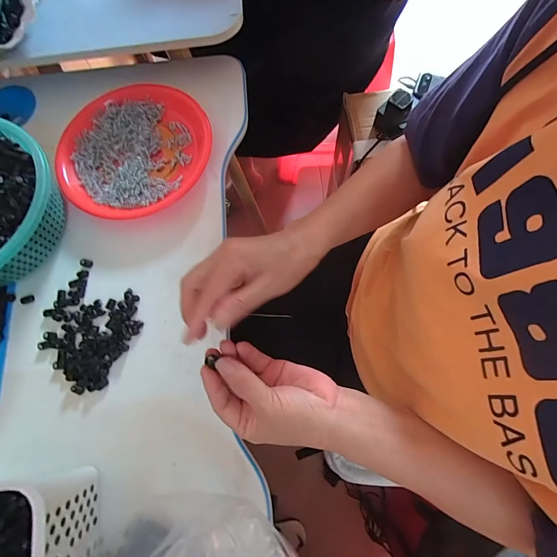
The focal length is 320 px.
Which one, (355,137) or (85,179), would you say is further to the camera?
(355,137)

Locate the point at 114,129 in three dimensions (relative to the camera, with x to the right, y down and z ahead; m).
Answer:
(-0.261, -0.236, 0.502)

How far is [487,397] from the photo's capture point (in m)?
0.215

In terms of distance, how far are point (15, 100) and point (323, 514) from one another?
3.978ft

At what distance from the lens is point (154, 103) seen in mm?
506

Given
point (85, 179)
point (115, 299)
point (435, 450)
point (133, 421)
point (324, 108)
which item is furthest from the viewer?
point (324, 108)

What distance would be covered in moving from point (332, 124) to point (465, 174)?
73.5 centimetres

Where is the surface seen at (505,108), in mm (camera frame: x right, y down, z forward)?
(153, -115, 214)

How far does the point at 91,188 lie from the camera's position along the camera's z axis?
0.477m

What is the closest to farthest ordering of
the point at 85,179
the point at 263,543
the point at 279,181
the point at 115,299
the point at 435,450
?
the point at 435,450
the point at 263,543
the point at 115,299
the point at 85,179
the point at 279,181

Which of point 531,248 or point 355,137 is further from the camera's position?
point 355,137

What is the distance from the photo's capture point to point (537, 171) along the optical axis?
0.181 metres

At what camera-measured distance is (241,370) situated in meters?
0.262

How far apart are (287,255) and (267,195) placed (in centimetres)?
98.6

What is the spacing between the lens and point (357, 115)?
0.707 meters

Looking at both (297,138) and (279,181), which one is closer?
(297,138)

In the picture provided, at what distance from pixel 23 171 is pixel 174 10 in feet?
1.393

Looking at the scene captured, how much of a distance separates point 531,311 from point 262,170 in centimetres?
105.5

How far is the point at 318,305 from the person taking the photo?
0.558 m

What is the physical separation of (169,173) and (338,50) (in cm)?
49.9

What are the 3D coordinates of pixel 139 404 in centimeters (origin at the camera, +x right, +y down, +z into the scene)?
(-17.5, 15.8, 39.8)

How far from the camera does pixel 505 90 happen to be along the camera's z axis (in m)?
0.210

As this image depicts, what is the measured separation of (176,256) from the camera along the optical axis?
17.67 inches
